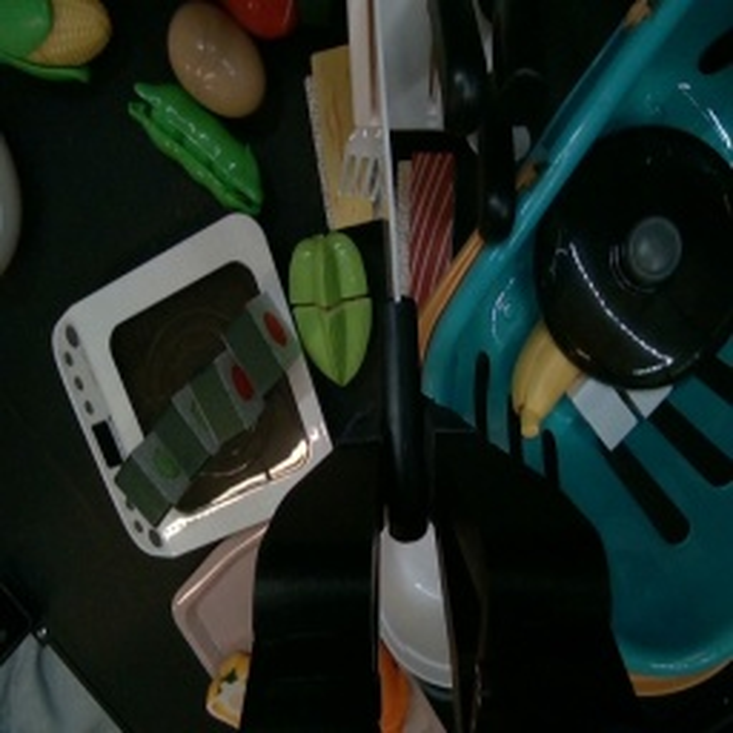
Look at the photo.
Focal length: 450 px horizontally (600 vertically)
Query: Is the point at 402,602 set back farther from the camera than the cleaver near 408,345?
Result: yes
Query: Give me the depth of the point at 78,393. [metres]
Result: It's roughly 0.325 metres from the lens.
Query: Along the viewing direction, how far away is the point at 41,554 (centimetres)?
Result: The camera is 38.3 centimetres from the point at 41,554.
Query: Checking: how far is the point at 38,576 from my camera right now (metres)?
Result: Estimated at 0.388 metres.
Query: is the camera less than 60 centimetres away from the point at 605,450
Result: yes
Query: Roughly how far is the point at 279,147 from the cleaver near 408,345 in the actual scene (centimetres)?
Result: Estimated: 20.9 centimetres.
